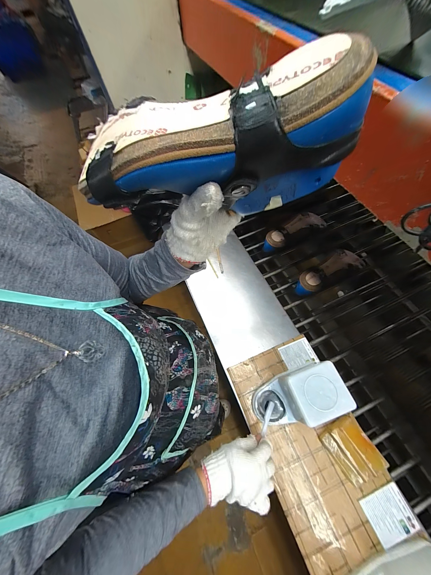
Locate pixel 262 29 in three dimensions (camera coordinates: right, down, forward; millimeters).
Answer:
(74, -406, 308)

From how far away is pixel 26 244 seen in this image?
0.17 meters

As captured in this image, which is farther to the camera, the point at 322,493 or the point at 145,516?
the point at 322,493

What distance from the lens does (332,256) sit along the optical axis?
63.5 cm

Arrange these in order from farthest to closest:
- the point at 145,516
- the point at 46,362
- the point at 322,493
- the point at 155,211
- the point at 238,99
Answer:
the point at 155,211
the point at 322,493
the point at 145,516
the point at 46,362
the point at 238,99

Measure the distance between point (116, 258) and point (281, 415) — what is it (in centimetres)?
47.8

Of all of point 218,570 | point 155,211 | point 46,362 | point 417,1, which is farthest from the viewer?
point 218,570

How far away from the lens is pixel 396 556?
35.6cm

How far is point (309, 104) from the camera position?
115mm

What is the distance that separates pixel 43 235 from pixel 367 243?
55.19 inches

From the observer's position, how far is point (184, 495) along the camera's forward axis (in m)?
0.31

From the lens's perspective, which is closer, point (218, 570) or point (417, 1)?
point (417, 1)

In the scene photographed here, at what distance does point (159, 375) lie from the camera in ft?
0.61

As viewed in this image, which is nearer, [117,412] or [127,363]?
[117,412]

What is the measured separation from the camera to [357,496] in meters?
0.40

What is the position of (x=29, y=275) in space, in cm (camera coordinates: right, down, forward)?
(-16.4, -1.1, 17.2)

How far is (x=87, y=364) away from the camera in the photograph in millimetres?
193

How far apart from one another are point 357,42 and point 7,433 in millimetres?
315

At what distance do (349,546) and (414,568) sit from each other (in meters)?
0.10

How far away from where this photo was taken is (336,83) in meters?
0.11

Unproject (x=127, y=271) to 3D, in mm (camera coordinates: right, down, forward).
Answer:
(-151, -28, 335)

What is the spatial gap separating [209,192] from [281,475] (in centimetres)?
57.3

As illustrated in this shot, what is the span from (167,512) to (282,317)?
1.528 feet
